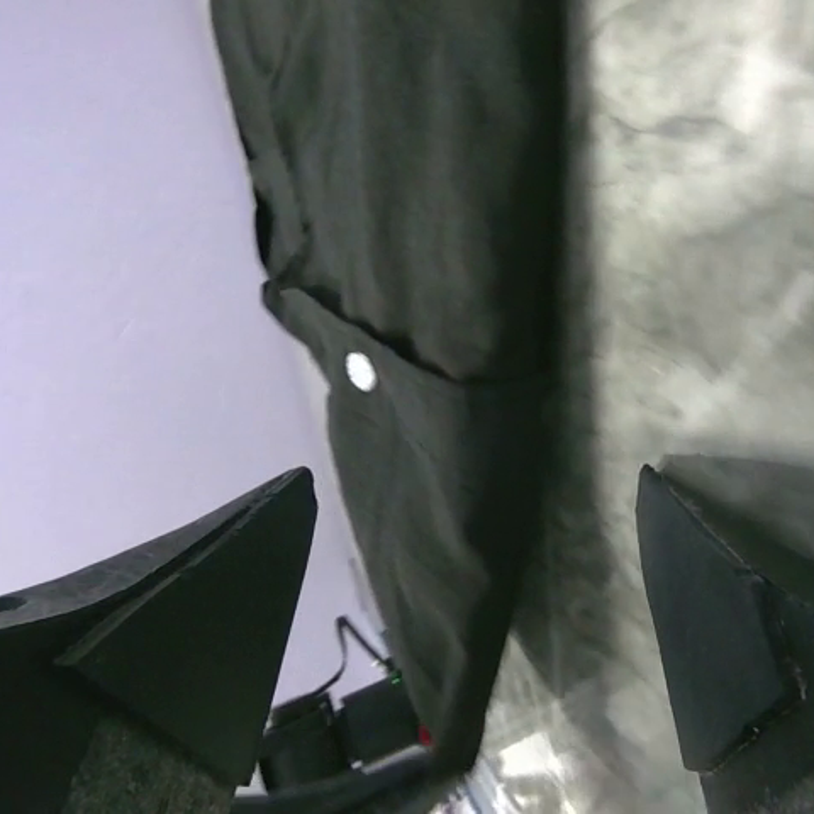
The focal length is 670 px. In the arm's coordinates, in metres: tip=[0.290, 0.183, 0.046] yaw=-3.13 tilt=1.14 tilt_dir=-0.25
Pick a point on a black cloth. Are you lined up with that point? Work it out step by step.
Black cloth: pixel (402, 122)
Spot straight below the gripper: (608, 442)
Gap right in the picture ≈ -0.052 m
Gap up in the picture ≈ 0.065 m
Picture right, in the arm's axes = (cos(yaw), sin(yaw)) = (cos(-3.13), sin(-3.13)) = (-1.000, -0.012)
Picture up, in the arm's axes = (-sin(yaw), cos(yaw)) = (0.012, -1.000)
Move = gap right · picture right + gap up · picture up = -0.052 · (-1.000, -0.012) + 0.065 · (0.012, -1.000) = (0.053, -0.064) m
New position = tip + move = (0.290, 0.183) + (0.053, -0.064) = (0.343, 0.119) m
Distance to move = √(0.053² + (-0.064)²) = 0.083 m
Lined up (within 0.02 m)? 0.083 ≥ 0.02, so no
